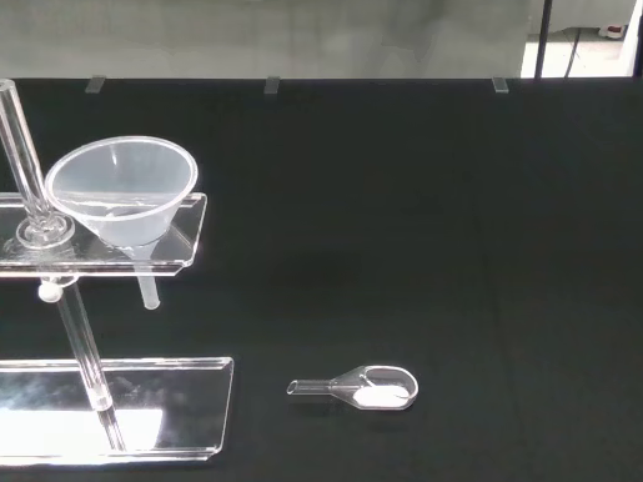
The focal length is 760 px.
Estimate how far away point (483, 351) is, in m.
0.665
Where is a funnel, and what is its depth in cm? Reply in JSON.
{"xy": [122, 190], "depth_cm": 49.2}
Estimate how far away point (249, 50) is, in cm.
137.7
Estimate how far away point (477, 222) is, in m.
0.805
